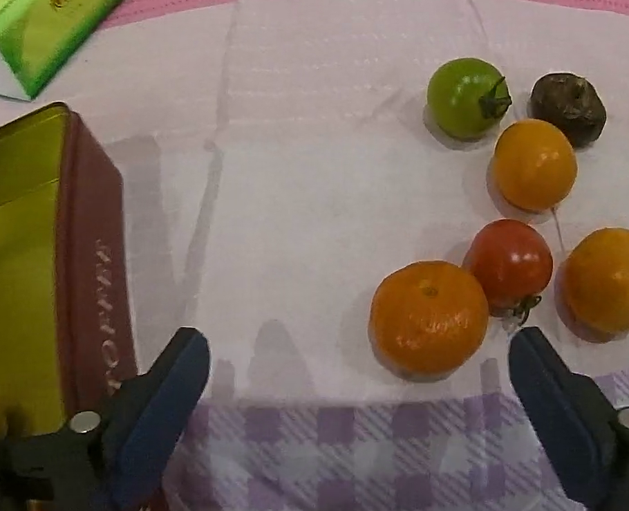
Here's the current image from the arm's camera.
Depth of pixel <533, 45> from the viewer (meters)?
Estimated at 0.209m.

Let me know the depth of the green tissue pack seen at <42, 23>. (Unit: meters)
I'd say 0.215m.

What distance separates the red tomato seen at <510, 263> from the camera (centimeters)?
13.2cm.

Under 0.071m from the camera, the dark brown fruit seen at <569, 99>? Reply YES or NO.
NO

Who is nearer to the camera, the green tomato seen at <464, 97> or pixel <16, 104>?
The green tomato seen at <464, 97> is closer to the camera.

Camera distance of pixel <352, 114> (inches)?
About 7.7in.

